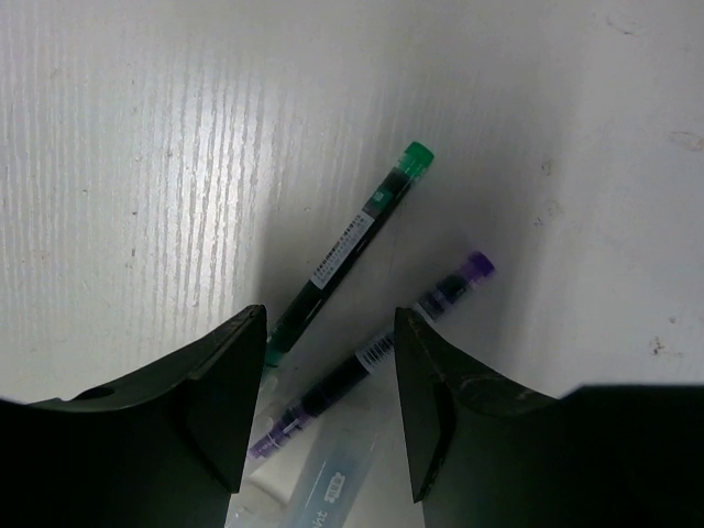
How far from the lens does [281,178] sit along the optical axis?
14.8cm

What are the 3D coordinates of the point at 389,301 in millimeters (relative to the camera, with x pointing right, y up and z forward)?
(17, -12, 159)

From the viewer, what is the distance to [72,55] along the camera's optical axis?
5.35 inches

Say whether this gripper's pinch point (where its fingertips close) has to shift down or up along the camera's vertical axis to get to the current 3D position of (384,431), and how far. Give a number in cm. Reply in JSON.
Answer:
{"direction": "down", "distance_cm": 4.8}

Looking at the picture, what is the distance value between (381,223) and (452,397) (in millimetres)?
82

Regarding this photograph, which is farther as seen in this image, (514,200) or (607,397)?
(514,200)

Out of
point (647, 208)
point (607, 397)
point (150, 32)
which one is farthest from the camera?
point (647, 208)

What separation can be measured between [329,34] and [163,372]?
0.375ft

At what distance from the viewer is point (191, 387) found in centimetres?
8.1

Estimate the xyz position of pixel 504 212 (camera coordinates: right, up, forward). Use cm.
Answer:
(5.8, 2.0, 15.4)

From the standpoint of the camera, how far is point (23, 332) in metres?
0.15

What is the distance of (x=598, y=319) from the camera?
0.17 m

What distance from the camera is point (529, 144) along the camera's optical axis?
150 mm

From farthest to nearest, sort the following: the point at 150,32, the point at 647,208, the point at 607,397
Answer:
the point at 647,208, the point at 150,32, the point at 607,397

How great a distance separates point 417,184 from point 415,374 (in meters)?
0.07

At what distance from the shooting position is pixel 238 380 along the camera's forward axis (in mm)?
112

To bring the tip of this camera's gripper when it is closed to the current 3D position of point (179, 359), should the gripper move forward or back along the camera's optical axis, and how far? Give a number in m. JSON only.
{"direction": "back", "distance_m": 0.054}

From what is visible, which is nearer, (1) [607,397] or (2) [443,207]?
(1) [607,397]

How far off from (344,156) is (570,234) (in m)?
0.09

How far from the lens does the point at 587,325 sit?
166 millimetres

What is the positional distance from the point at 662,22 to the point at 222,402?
0.18 metres

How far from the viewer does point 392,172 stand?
145mm

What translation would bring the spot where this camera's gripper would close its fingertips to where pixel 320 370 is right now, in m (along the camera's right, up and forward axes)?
(-0.003, -0.022, 0.013)

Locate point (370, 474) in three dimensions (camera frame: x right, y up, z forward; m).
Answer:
(0.011, -0.084, 0.174)

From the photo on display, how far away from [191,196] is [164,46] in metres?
0.05

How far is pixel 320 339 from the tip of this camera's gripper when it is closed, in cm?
1.5
